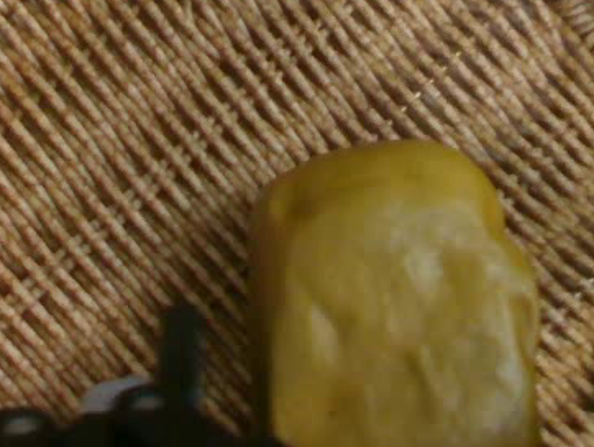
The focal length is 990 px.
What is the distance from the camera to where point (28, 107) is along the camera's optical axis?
0.23 metres

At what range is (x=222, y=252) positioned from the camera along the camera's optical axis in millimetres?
226

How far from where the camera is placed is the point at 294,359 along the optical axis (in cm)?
17.6

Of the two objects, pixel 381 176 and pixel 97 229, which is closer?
pixel 381 176

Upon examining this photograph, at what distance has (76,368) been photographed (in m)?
0.22

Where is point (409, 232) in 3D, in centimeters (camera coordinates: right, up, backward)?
(2.0, -0.2, -17.9)

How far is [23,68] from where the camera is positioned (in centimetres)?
22.7

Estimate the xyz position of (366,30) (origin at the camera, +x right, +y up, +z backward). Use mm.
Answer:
(17, 47, -241)

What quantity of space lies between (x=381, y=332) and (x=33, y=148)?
0.10 meters

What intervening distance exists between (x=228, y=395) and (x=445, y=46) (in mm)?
98

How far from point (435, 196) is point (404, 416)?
0.129 ft

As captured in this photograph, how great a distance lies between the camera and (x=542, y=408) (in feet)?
0.76

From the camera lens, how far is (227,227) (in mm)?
227

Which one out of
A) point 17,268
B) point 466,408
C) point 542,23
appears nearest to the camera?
point 466,408

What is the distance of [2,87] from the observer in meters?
0.23

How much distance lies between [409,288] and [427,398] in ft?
0.06

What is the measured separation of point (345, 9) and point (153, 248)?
0.07 meters

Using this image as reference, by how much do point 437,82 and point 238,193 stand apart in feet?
0.18

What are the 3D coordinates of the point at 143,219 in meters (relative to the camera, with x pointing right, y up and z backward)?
(-0.035, 0.001, -0.225)

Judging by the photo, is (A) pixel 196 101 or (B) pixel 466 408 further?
(A) pixel 196 101

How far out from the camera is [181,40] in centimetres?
23.4

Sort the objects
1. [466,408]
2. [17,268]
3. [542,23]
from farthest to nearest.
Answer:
[542,23], [17,268], [466,408]
